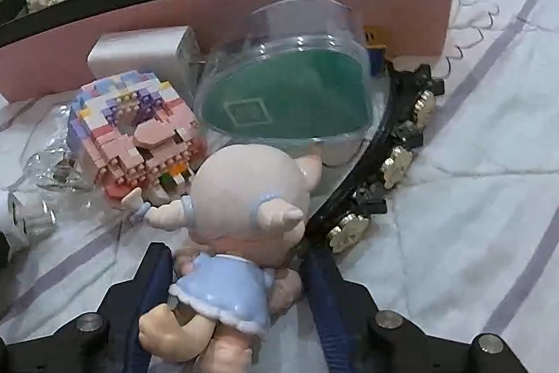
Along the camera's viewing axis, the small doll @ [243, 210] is 4.0 in out.
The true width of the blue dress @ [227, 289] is 1.0 in.
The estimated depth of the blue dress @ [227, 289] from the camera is 3.8 in.
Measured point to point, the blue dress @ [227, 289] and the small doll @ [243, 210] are 0.9 in apart.
